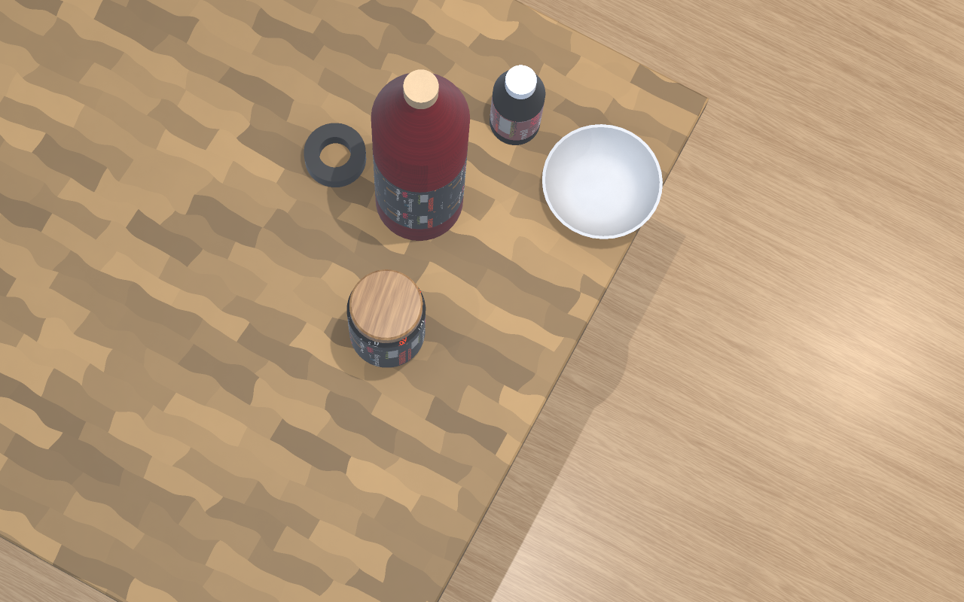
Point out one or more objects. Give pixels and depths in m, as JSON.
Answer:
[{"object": "bowl", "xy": [602, 181], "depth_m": 1.973}]

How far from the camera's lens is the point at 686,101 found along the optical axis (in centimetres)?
200.3

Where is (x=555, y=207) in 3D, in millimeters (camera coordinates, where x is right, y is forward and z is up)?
(73, 1944, 93)

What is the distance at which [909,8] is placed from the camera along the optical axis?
9.389 feet

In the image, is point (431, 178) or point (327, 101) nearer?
point (431, 178)

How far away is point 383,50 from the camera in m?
2.006

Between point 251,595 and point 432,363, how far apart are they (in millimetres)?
284

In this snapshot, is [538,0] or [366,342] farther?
[538,0]

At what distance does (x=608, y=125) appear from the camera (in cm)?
195.9

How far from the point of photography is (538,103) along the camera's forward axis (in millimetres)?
1905

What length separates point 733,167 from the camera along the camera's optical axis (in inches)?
109.80

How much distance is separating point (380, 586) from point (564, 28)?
0.600 meters

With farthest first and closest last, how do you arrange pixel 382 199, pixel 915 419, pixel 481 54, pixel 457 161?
pixel 915 419, pixel 481 54, pixel 382 199, pixel 457 161

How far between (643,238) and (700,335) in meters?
0.159

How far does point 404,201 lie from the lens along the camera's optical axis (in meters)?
1.838

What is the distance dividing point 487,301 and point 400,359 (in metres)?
0.113

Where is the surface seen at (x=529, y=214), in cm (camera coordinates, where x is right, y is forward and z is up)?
(4.8, 196.6, 8.6)

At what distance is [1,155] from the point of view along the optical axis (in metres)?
1.963
